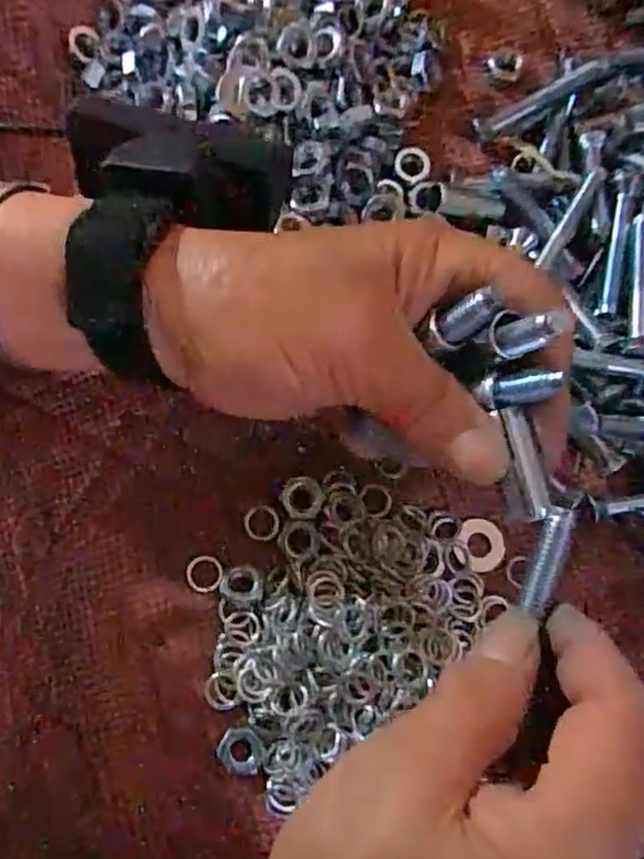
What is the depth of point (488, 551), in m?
0.260
